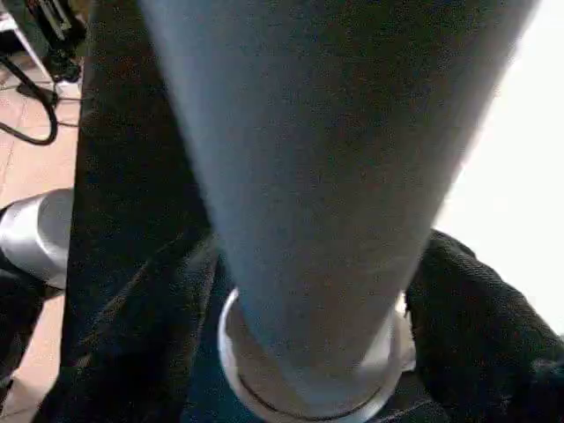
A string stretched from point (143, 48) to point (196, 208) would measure 8 in.
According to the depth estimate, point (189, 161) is 10 in from the camera.
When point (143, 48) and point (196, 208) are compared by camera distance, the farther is point (143, 48).
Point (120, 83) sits 12 in from the camera.
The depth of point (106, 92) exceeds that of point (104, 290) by 4 in.
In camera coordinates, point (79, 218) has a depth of 9 in.
